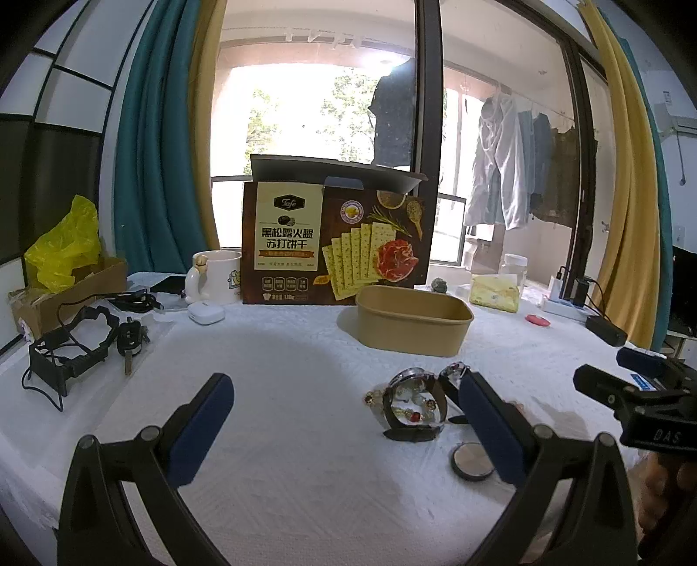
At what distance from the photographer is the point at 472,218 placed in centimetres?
162.1

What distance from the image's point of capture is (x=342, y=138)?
1340 millimetres

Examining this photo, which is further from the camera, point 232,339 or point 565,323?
point 565,323

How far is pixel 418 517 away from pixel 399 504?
1.7 centimetres

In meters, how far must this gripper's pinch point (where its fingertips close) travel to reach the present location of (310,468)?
0.103

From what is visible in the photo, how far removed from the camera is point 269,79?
1.216 m

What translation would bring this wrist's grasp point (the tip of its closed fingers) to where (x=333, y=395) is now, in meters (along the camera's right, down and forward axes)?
(-0.010, 0.063, 0.125)

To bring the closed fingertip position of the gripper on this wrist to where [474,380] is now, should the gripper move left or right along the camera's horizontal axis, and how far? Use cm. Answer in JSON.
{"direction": "right", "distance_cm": 5.2}

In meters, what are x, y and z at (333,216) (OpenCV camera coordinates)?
(-0.018, -0.135, 0.436)

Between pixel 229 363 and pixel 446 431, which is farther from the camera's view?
pixel 229 363

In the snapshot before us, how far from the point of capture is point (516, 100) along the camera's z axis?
1.059m

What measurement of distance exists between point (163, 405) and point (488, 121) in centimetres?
196.7

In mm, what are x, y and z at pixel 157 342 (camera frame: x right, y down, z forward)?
(-248, 60, 288)

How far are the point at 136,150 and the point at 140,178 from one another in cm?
7.3

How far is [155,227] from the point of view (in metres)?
0.503

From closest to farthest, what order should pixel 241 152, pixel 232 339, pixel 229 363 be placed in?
pixel 229 363
pixel 232 339
pixel 241 152

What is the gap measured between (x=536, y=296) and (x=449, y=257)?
6.057 feet

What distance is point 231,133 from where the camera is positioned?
1.387 metres

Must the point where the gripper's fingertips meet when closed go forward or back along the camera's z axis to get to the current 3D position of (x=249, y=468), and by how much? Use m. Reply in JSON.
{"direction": "forward", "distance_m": 0.029}

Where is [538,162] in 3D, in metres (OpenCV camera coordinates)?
(1.158, -0.806, 1.138)

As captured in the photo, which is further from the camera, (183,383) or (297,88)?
(297,88)

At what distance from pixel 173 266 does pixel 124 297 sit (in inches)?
9.14

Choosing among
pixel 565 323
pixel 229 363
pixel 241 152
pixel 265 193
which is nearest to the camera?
pixel 229 363

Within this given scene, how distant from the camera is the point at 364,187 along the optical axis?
1.502ft

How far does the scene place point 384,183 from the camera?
0.453m

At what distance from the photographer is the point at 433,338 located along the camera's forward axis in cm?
33.0

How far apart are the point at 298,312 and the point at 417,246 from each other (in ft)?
0.836
